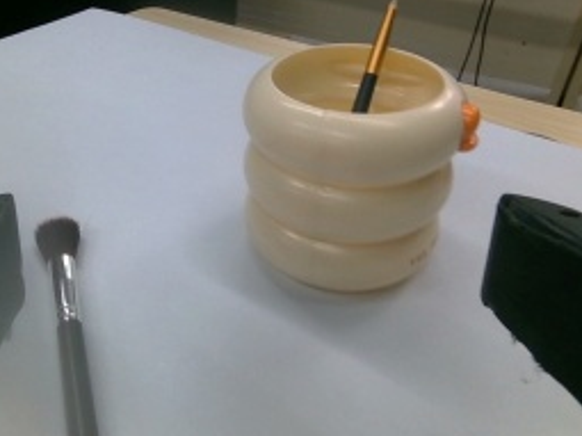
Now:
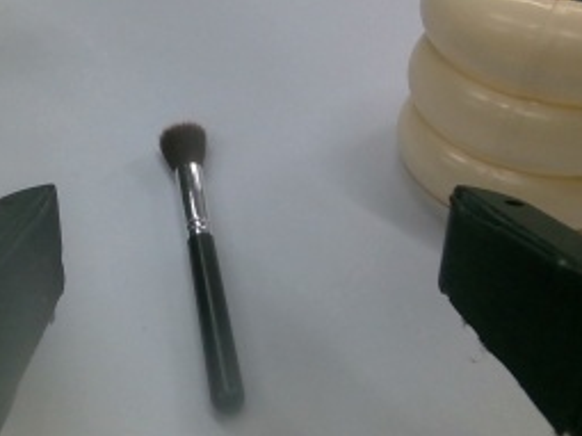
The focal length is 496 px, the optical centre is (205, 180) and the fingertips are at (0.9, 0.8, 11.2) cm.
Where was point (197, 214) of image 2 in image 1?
[66, 302]
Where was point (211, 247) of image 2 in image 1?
[78, 333]
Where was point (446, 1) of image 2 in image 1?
[258, 111]
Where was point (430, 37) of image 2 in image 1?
[253, 141]
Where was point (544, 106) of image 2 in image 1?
[335, 189]
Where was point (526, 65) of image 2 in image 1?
[313, 158]
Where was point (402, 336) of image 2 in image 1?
[250, 397]
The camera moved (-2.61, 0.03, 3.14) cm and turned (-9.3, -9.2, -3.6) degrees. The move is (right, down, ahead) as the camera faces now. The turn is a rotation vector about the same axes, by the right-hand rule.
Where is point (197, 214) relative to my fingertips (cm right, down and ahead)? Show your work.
Match in image 1: (66, 302)
Lens distortion: small
With the camera's turn undone = (66, 302) rotated by (9.3, 9.2, 3.6) degrees = (147, 211)
Shift in x = 147 - 197 = -50 px
Pixels from centre = 147 - 205 = -58 px
Depth = (focal length × move right - pixels from centre × move ahead) / shift = (496 × (-2.61) - (-58) × 3.14) / (-50) = (-1294.56 - (-182.12)) / (-50) = -1112.44 / (-50) = 22.2 cm
Right of the camera = (x - centre x) × depth / focal length = (197 - 205) × 22.2 / 496 = -0.4 cm
Down from the camera = (y - centre y) × depth / focal length = (214 - 180) × 22.2 / 496 = 1.5 cm
Offset = (right, down, depth) - fingertips = (-0.4, 1.5, 22.2) - (0.9, 0.8, 11.2) = (-1.3, 0.7, 11.0) cm
Between the fingers? no
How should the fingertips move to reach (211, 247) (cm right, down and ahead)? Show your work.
Match in image 1: (78, 333)
Lens distortion: small
With the camera's turn undone = (78, 333) rotated by (9.3, 9.2, 3.6) degrees = (157, 240)
Shift in x = 157 - 211 = -54 px
Pixels from centre = 157 - 205 = -48 px
Depth = (focal length × move right - pixels from centre × move ahead) / shift = (496 × (-2.61) - (-48) × 3.14) / (-54) = (-1294.56 - (-150.72)) / (-54) = -1143.84 / (-54) = 21.2 cm
Right of the camera = (x - centre x) × depth / focal length = (211 - 205) × 21.2 / 496 = 0.3 cm
Down from the camera = (y - centre y) × depth / focal length = (247 - 180) × 21.2 / 496 = 2.9 cm
Offset = (right, down, depth) - fingertips = (0.3, 2.9, 21.2) - (0.9, 0.8, 11.2) = (-0.6, 2.1, 10.0) cm
Between the fingers? no
